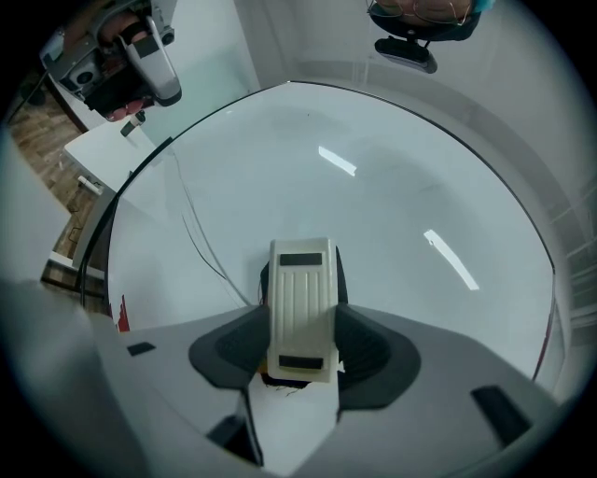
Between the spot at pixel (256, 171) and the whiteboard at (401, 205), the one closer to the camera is the whiteboard at (401, 205).
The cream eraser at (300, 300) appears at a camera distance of 0.096 metres.
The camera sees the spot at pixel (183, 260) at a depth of 0.151 metres.
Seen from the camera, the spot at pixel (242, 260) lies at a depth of 0.141 metres.
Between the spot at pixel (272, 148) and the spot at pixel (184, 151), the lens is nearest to the spot at pixel (272, 148).
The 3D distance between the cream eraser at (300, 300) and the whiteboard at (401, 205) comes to 0.151 metres.
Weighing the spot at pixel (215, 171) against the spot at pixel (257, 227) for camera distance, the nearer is the spot at pixel (257, 227).
